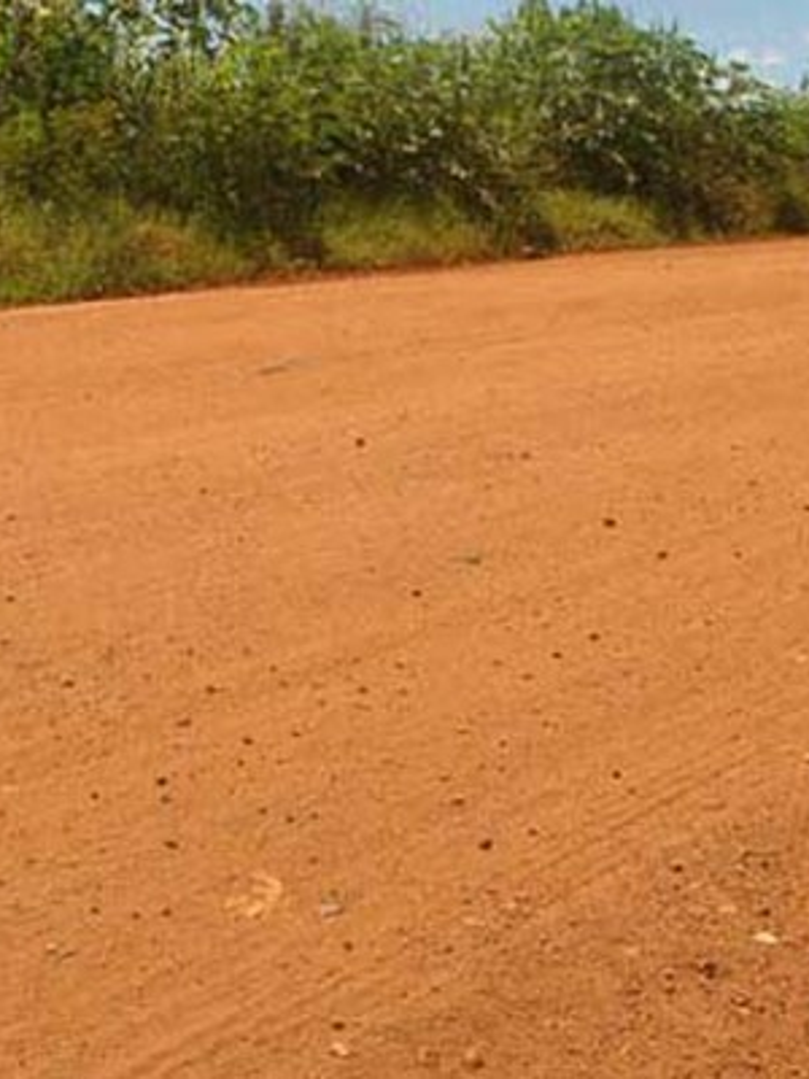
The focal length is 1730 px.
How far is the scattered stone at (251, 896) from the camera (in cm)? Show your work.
Edges: (227, 897), (283, 897)
Physical size ≈ 10.3 cm
Size in the image = 283 - 227 = 56 px
Distance from the camera = focal length * physical size / size in the image = 1730 * 10.3 / 56 = 318.2 cm
